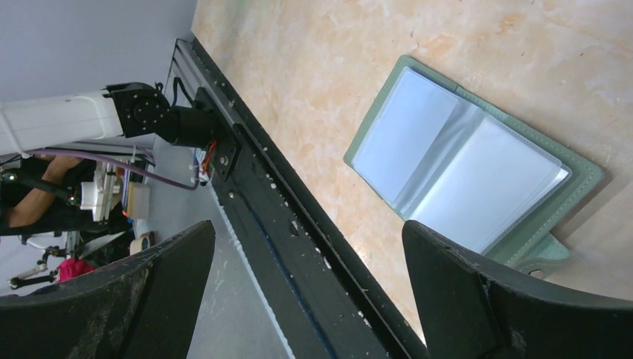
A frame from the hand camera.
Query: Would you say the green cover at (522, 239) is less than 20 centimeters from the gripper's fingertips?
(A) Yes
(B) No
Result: A
